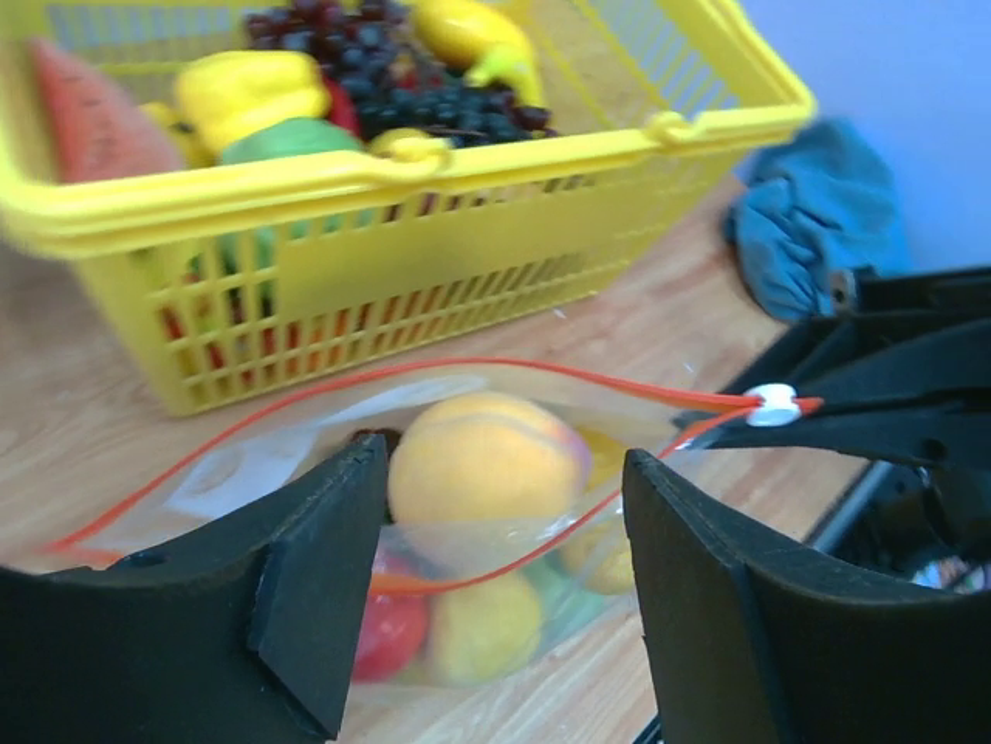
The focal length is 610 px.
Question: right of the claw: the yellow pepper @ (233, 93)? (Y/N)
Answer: N

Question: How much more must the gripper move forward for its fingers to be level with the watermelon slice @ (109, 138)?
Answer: 9 inches

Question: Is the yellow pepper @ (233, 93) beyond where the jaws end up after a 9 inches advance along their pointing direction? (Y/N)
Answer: Y

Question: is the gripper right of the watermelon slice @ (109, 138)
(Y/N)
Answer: Y

